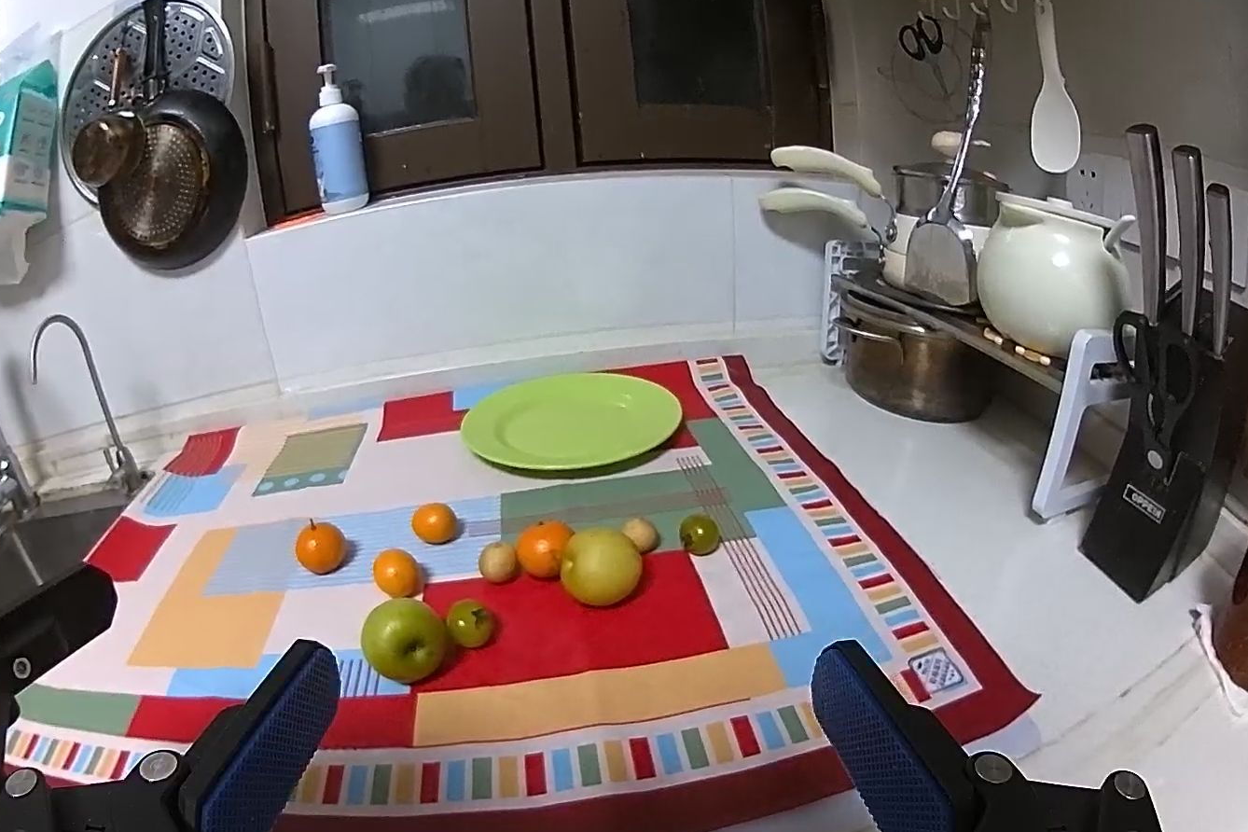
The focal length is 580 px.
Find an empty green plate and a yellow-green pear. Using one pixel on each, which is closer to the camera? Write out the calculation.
Empty green plate: at (571, 419), depth ≈ 60.3 cm
Yellow-green pear: at (603, 566), depth ≈ 34.0 cm
Comparison: 34.0 < 60.3
Answer: yellow-green pear
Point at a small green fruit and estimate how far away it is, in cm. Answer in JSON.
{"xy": [471, 624], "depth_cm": 32.8}
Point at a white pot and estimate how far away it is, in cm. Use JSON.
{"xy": [1052, 277], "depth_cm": 31.8}
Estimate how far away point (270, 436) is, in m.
0.646
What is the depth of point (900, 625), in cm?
31.4
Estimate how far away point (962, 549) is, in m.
0.365
